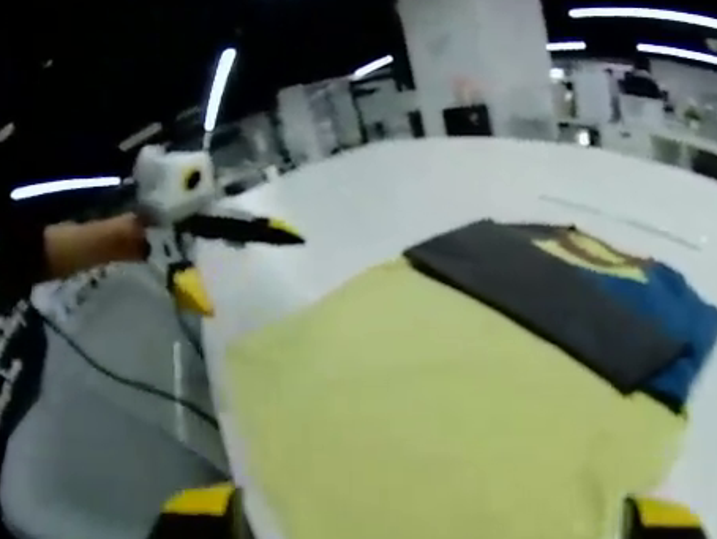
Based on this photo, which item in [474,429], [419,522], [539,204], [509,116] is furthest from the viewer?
[509,116]

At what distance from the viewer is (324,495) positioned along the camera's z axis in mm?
170

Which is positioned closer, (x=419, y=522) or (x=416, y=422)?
(x=419, y=522)

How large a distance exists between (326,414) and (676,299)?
33.8 cm

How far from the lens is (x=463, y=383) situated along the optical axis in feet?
0.709

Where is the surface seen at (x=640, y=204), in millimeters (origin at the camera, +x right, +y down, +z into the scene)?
(475, -148, 421)

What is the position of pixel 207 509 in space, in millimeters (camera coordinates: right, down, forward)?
(-52, 68, 75)

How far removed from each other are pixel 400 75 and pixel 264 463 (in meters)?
3.678

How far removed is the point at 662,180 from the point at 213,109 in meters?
6.090

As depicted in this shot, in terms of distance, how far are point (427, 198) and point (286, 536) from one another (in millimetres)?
604

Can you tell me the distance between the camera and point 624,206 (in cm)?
42.1

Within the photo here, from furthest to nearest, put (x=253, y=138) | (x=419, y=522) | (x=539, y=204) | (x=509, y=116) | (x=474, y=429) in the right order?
(x=253, y=138) → (x=509, y=116) → (x=539, y=204) → (x=474, y=429) → (x=419, y=522)

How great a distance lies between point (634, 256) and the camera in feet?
0.945

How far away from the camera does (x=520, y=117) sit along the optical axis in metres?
2.496

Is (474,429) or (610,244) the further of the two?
(610,244)

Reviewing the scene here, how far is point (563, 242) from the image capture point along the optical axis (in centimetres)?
34.8

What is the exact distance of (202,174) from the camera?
31.1 centimetres

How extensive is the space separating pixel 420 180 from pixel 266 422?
2.226 ft

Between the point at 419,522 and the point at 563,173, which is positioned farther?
the point at 563,173

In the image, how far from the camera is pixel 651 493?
93 mm

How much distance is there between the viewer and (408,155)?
4.004ft

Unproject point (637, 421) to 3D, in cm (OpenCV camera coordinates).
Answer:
(17.1, 8.7, 13.5)

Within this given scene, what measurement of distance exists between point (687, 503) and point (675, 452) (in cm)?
3.6
